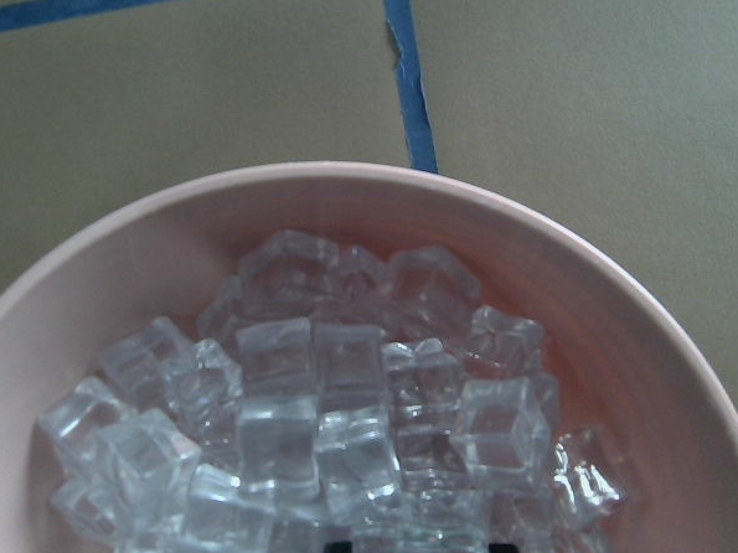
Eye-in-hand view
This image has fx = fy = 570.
For this photo, is the spot at <505, 408> or the spot at <640, 195> closer to the camera?
spot at <505, 408>
Do you think the spot at <161, 535> or the spot at <287, 187> is closer to the camera?
spot at <287, 187>
how far is the spot at <418, 526> from the spot at <640, 195> in real life
(Unit: centimetres)
15.0
depth from camera for the spot at <573, 423>
(Unit: centimetres)
18.4
The spot at <418, 526> — depth? (Unit: centimetres)
15.7
